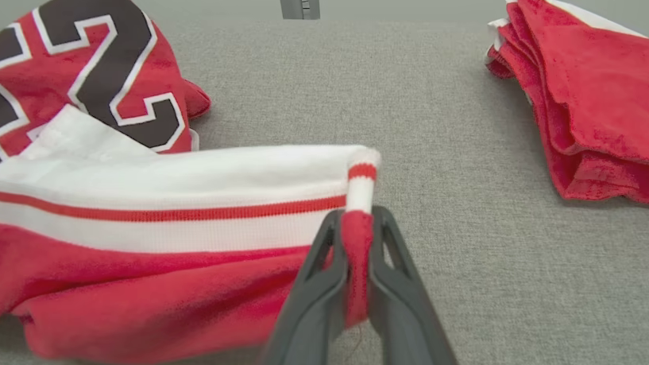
Input: Where along the depth axis is pixel (532, 348), counting from the camera (mm)?
Output: 152
Input: So how far away from us is pixel (443, 277) in this picture (mm)?
Output: 175
Input: Give the depth of pixel (206, 192) relative to the camera. (Unit: mm)
Output: 122
Input: Find the depth of pixel (364, 114). (Unit: mm)
Output: 261
Input: For this image, determine the depth of pixel (577, 243). (Unit: mm)
Output: 183
Input: What distance separates pixel (90, 14) from the camera (mm)?
Output: 159
